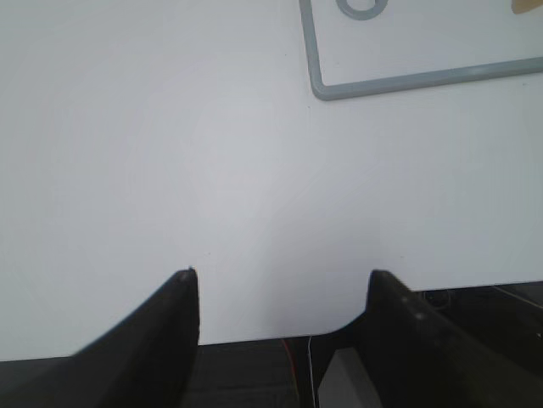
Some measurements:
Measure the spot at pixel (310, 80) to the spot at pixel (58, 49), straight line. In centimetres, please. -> 19.9 cm
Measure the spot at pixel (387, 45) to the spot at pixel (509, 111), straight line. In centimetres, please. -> 10.4 cm
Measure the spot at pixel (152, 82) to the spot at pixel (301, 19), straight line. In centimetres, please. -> 12.5 cm
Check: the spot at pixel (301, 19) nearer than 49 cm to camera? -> yes
